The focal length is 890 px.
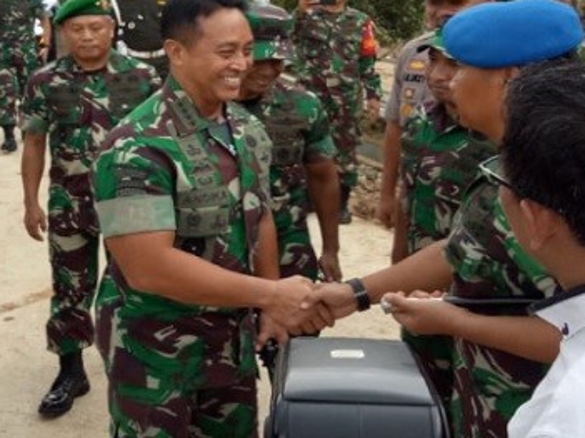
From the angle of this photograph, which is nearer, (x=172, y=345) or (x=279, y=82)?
(x=172, y=345)

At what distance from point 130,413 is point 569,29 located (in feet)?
4.65

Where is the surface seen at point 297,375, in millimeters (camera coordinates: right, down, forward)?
(9, 358, 2063)

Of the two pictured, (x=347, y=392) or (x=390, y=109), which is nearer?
(x=347, y=392)

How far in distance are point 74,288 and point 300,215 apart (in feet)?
3.33

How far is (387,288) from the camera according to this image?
7.98 feet

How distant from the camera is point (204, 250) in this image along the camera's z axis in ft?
7.49

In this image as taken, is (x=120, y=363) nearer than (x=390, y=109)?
Yes

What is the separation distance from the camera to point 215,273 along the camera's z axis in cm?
211

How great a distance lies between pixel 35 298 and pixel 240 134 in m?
2.94

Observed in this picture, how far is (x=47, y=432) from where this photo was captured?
3577 mm

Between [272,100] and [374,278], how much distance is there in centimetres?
114

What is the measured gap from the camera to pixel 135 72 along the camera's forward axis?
371 centimetres

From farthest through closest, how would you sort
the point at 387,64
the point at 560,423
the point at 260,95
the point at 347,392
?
the point at 387,64
the point at 260,95
the point at 347,392
the point at 560,423

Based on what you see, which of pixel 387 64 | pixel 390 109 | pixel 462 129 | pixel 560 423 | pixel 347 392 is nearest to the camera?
pixel 560 423

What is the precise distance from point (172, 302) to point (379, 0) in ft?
23.5

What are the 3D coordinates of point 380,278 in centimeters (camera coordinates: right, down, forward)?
(23, 16, 245)

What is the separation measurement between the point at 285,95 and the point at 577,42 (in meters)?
1.47

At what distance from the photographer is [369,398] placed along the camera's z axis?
1987 millimetres

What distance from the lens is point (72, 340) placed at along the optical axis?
3764mm

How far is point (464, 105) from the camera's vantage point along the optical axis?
211cm

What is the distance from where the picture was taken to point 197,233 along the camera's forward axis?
7.26ft

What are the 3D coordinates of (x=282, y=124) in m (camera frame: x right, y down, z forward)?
(-0.04, -0.36, 3.36)
